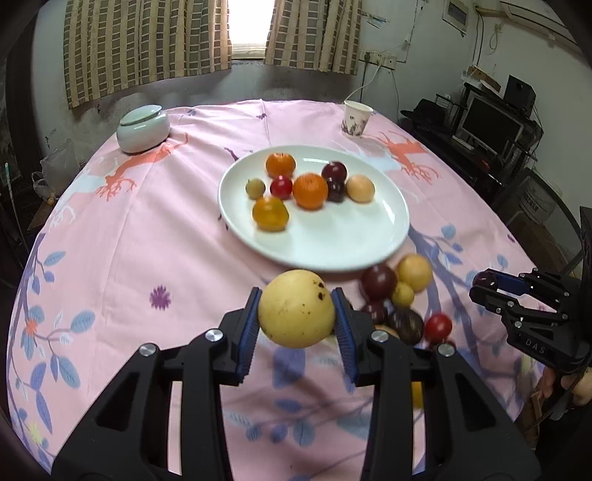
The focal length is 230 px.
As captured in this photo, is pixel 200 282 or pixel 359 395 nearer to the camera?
pixel 359 395

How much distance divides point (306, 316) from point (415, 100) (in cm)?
159.9

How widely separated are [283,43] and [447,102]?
1.081 m

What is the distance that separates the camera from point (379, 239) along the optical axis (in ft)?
0.897

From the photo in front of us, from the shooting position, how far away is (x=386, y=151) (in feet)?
1.516

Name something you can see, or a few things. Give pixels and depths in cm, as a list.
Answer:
- yellow fruit (296, 309): 9.1 cm
- white plate (333, 252): 25.6 cm

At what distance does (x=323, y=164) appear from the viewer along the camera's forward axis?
0.373 metres

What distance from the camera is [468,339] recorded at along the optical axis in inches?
7.40

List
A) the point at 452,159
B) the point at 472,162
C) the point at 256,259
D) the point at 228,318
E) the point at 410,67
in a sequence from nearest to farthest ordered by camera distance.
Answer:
the point at 228,318 < the point at 256,259 < the point at 472,162 < the point at 452,159 < the point at 410,67

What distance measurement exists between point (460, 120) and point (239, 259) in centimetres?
171.7

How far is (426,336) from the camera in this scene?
0.612 ft

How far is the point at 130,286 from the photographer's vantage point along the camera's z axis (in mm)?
198

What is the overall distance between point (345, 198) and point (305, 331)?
0.867ft

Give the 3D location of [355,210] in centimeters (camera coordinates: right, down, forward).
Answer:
(8.4, -3.4, 31.1)

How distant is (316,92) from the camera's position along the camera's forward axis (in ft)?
3.462

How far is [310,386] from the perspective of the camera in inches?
6.23

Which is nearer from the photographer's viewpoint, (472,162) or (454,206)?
(454,206)

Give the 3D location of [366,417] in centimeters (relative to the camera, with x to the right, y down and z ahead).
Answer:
(5.9, 15.3, 13.8)
